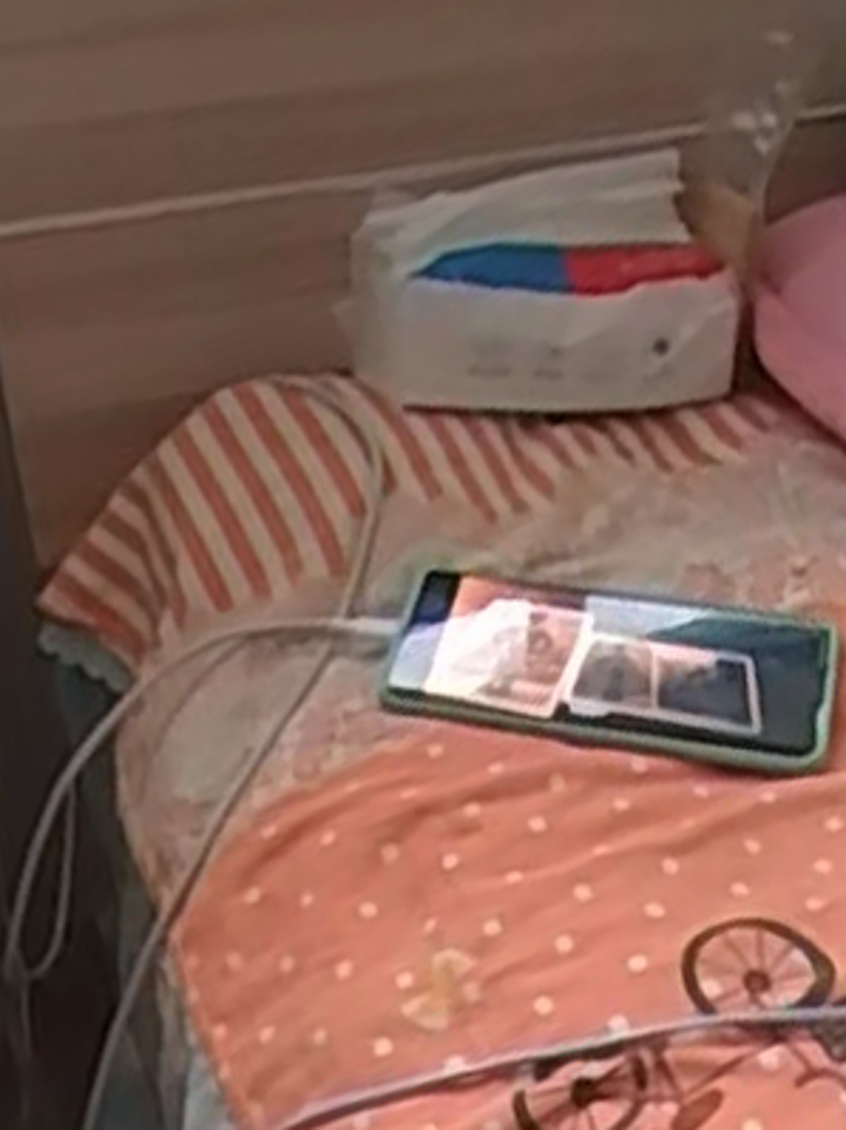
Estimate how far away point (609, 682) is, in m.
0.745
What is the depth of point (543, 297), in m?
0.851
